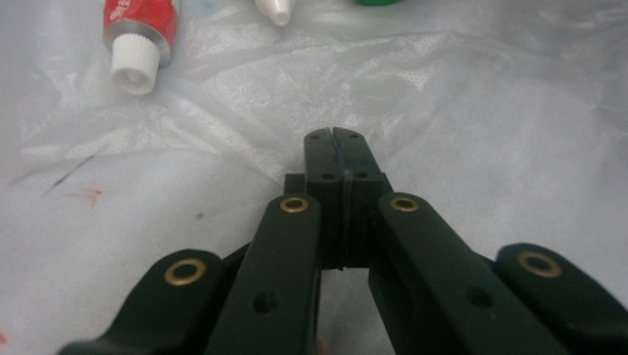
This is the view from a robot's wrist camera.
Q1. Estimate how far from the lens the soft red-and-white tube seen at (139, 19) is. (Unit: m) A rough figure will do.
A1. 0.11 metres

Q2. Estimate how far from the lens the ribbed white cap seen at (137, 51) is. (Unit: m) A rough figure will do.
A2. 0.11 metres

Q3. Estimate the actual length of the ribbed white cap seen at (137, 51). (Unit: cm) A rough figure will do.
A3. 2 centimetres

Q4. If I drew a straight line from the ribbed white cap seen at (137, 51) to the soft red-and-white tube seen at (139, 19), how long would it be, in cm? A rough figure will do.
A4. 1 centimetre

